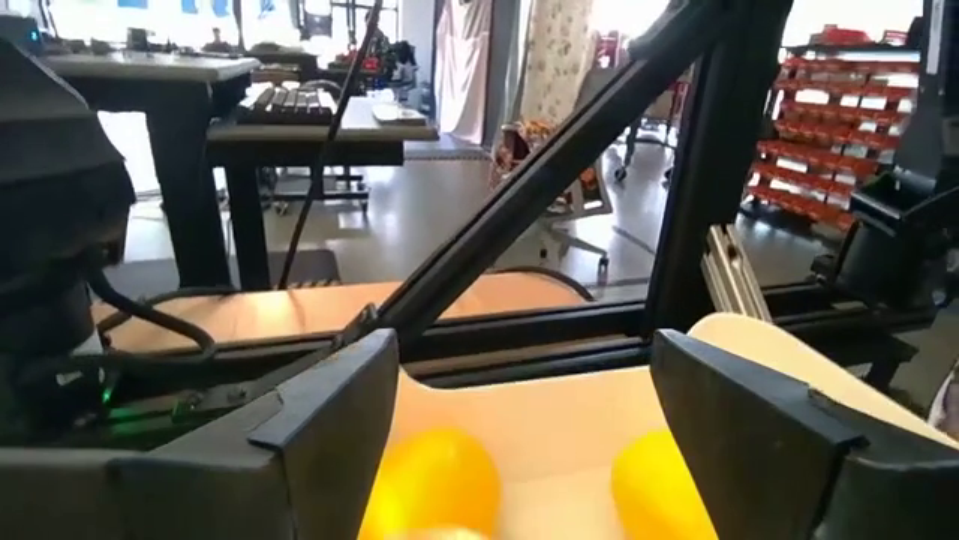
### Is the yellow fruit @ column 661, row 509 leftward or rightward of the gripper? Reply in plain English.
Right, no doubt.

### To have my jaws aim straight at the yellow fruit @ column 661, row 509, which way in my camera view: up or down? Reply in plain English.
Move the hand down.

### how far forward along the tool axis is the yellow fruit @ column 661, row 509 relative to the finger tips
Use m. Reply in plain English.
0.037 m ahead.

